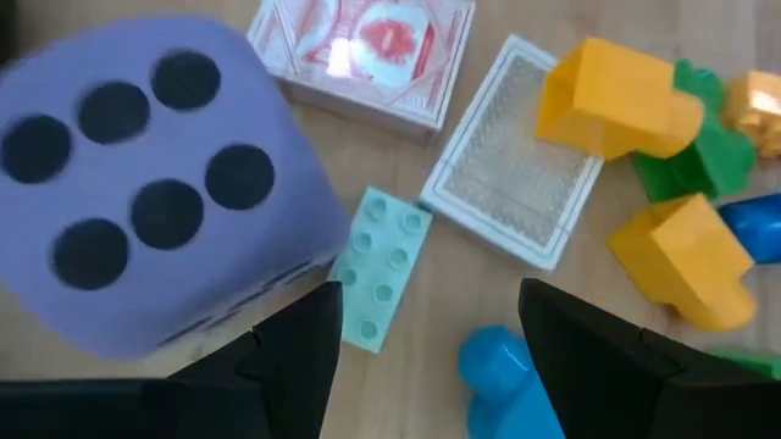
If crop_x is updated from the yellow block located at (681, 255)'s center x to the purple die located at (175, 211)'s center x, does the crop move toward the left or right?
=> Left.
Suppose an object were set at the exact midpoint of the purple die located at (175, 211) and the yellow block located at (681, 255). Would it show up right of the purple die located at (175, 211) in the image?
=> Yes.
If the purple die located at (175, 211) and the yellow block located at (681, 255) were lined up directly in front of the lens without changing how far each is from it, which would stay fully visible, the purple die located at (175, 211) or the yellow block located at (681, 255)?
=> The purple die.
